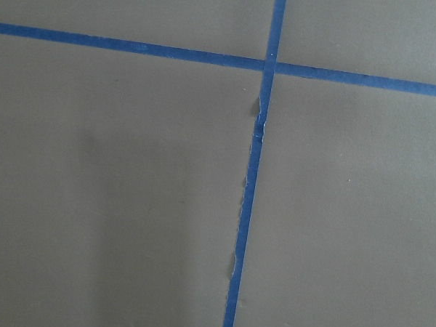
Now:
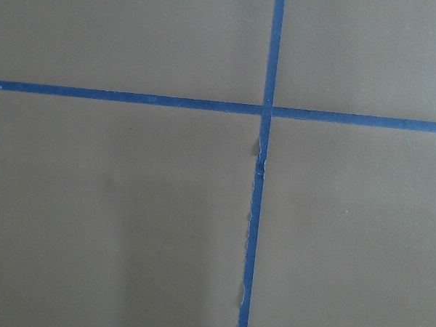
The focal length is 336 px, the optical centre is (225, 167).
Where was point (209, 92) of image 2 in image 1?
[206, 42]
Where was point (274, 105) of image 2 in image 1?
[278, 60]
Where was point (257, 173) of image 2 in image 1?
[255, 135]
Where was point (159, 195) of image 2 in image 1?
[147, 156]
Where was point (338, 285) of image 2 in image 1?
[336, 258]
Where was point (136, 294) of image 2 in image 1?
[120, 261]
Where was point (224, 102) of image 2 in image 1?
[222, 55]
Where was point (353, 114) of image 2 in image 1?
[364, 74]
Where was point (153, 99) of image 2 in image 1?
[143, 48]
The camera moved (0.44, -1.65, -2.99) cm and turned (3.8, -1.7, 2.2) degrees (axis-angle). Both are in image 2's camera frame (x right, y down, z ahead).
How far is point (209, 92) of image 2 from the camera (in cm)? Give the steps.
Same point in image 1: (206, 42)
Lens distortion: small
With the camera's turn undone = (206, 42) rotated by (-3.8, 1.7, -2.2) degrees = (212, 68)
Parallax in y = 68 − 92 = -24 px
Pixels from centre = 68 − 167 = -99 px
Depth = (focal length × move down − pixels from centre × move ahead) ÷ parallax = (336 × (-1.65) − (-99) × (-2.99)) ÷ (-24) = (-554.4 − 296.01) ÷ (-24) = -850.41 ÷ (-24) = 35.4 cm
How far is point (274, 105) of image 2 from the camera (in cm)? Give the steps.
Same point in image 1: (278, 60)
Lens distortion: small
With the camera's turn undone = (278, 60) rotated by (-3.8, 1.7, -2.2) degrees = (283, 82)
Parallax in y = 82 − 105 = -23 px
Pixels from centre = 82 − 167 = -85 px
Depth = (focal length × move down − pixels from centre × move ahead) ÷ parallax = (336 × (-1.65) − (-85) × (-2.99)) ÷ (-23) = (-554.4 − 254.15) ÷ (-23) = -808.55 ÷ (-23) = 35.2 cm
